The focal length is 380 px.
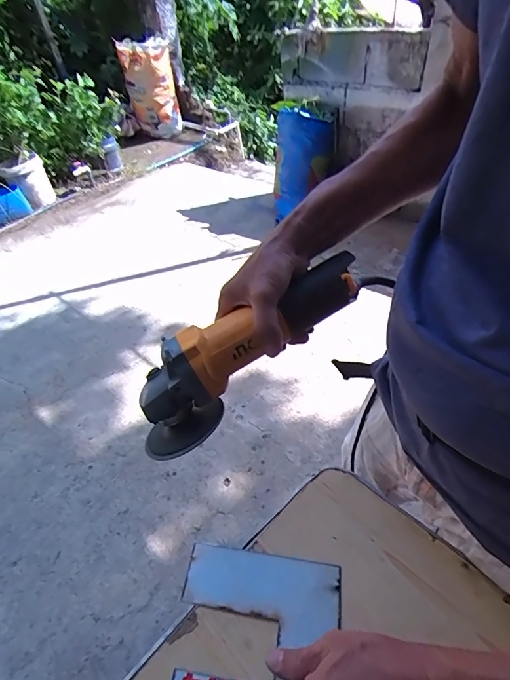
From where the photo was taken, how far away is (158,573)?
1087 millimetres

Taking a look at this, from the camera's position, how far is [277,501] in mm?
1176

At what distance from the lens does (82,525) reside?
1.221 metres

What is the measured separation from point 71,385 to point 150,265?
52.80 inches

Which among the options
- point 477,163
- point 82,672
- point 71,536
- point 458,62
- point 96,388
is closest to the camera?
point 477,163

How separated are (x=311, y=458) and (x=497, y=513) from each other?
1.006 metres

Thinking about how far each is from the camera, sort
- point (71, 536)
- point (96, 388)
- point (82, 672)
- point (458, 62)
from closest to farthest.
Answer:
point (458, 62)
point (82, 672)
point (71, 536)
point (96, 388)

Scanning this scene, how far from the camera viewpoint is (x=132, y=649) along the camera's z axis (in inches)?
38.39

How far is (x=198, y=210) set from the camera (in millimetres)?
2782

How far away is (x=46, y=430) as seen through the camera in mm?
1496

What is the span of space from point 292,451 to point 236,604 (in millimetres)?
946

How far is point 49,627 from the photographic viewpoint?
102.5cm

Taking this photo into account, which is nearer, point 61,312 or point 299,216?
point 299,216

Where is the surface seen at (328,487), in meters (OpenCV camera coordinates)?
(0.086, 0.174, 0.454)

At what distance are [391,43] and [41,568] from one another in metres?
2.642

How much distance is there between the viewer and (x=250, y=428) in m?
1.382

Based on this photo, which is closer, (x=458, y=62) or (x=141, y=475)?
(x=458, y=62)

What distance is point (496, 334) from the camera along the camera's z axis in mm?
239

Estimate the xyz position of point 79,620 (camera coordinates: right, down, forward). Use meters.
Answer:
(-0.470, 0.751, 1.031)

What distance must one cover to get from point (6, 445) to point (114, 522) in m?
0.595

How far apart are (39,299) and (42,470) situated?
1170mm

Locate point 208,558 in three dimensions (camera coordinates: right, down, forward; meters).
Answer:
(-0.049, 0.232, 0.407)

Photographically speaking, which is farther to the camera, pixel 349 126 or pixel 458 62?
pixel 349 126
